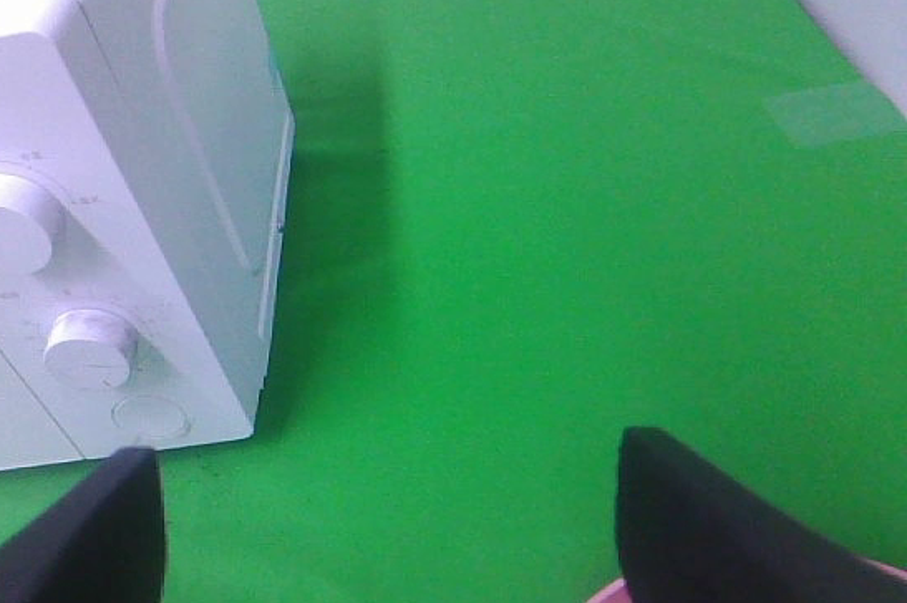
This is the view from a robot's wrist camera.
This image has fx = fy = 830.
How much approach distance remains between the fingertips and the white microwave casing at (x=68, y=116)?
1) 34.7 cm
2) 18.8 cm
2
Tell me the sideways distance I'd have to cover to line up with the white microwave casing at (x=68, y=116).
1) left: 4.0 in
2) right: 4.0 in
1
